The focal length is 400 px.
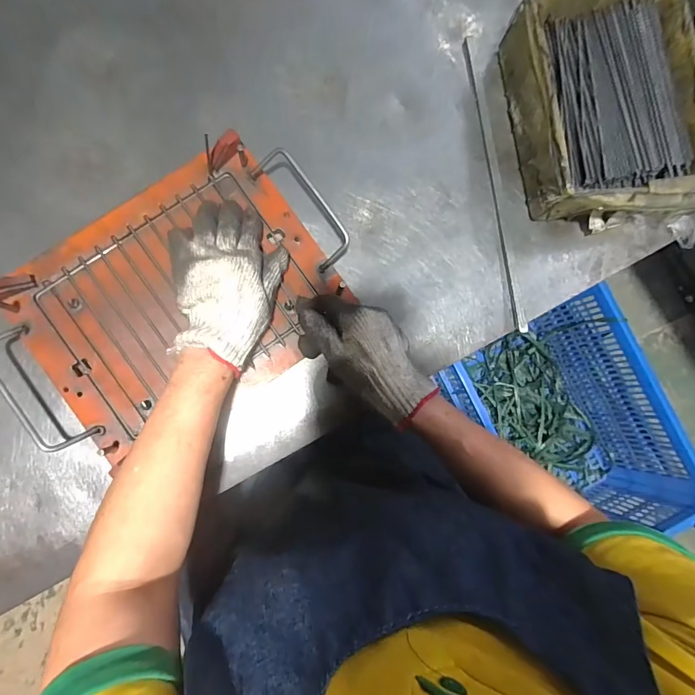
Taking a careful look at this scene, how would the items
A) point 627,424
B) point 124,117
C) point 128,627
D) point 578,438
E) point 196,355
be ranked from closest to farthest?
point 128,627
point 196,355
point 124,117
point 627,424
point 578,438

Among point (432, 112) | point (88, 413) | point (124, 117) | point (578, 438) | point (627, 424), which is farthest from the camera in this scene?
point (578, 438)

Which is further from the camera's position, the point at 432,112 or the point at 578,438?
the point at 578,438

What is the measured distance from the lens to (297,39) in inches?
18.91

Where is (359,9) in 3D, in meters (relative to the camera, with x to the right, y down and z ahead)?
(0.013, -0.405, 0.493)

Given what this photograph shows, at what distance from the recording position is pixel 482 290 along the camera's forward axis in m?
0.47

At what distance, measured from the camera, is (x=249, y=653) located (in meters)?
0.21

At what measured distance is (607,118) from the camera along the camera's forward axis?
45.8cm

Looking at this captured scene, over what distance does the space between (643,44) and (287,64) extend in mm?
396

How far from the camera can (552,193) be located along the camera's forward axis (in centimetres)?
43.9

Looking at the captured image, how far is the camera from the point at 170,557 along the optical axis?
283mm

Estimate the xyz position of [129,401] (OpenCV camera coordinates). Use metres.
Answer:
(-0.226, 0.056, 0.398)

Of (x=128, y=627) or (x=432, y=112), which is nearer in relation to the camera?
(x=128, y=627)

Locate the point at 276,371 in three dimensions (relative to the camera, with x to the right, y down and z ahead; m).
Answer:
(-0.076, 0.026, 0.417)

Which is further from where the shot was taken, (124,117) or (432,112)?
(432,112)

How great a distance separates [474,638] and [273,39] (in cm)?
60.4

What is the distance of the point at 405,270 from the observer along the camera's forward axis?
46.5cm

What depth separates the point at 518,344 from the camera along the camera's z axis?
1.19m

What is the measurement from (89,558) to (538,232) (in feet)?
1.77

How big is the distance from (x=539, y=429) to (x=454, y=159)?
35.28 inches

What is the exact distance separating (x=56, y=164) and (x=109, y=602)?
0.45 m

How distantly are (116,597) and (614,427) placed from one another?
1.21 meters

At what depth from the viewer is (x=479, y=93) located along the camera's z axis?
49.9 centimetres
